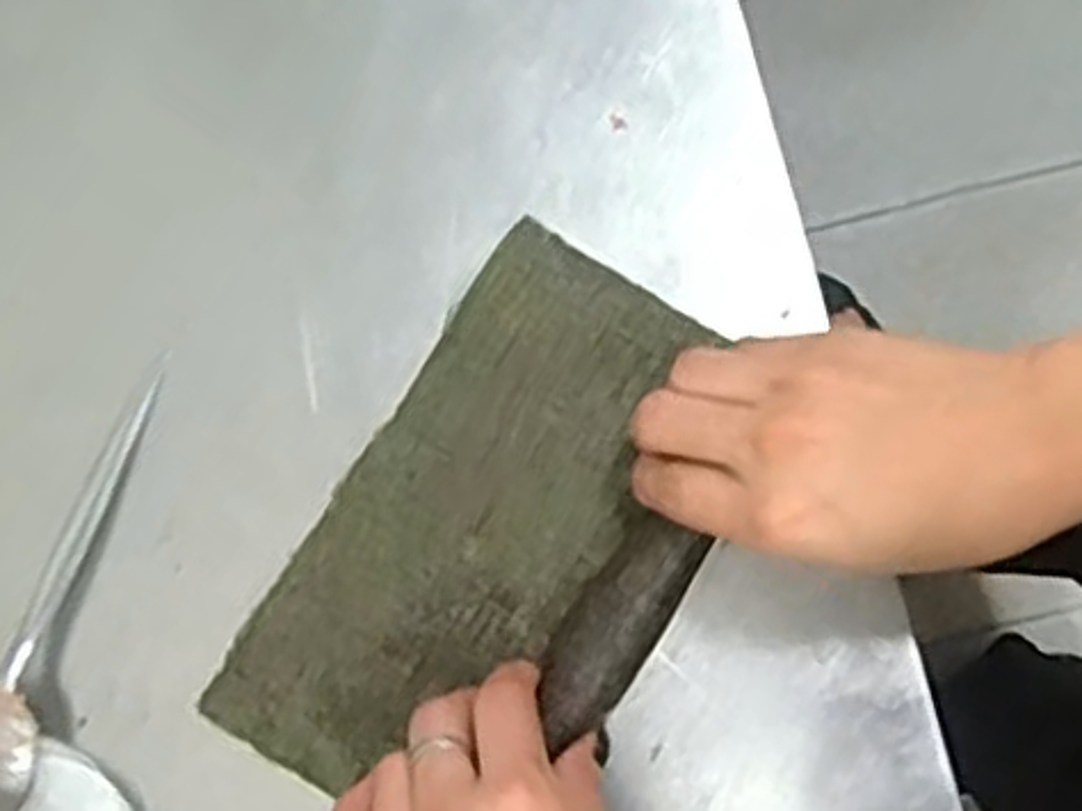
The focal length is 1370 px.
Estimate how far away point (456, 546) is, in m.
0.43
